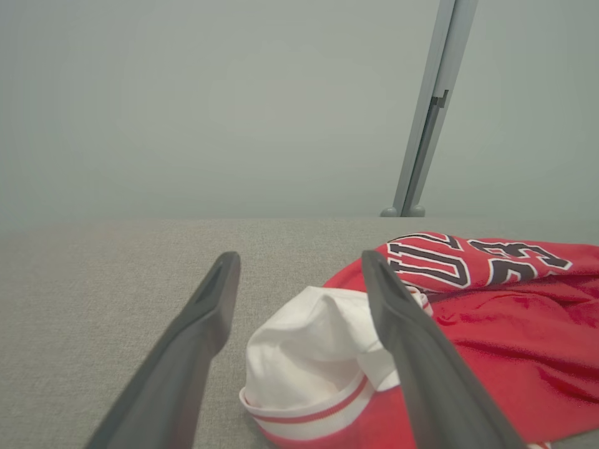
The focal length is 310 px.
Calculate the distance from the spot at (521, 330) to the spot at (523, 120).
(A) 25.6 in (B) 53.7 in (C) 37.1 in (D) 77.7 in
(A)

distance from camera to the spot at (201, 128)?
(A) 23.5 in (B) 13.7 in
(A)

depth of the spot at (475, 67)
(A) 109.5 in (B) 50.9 in (C) 23.7 in
(C)

What depth does the camera see the spot at (172, 186) at?
(A) 6.5 in (B) 25.5 in (C) 16.2 in (D) 10.3 in
(B)

I want to know how far the spot at (523, 120) is from the camera.
(A) 25.9 in (B) 42.2 in
(A)

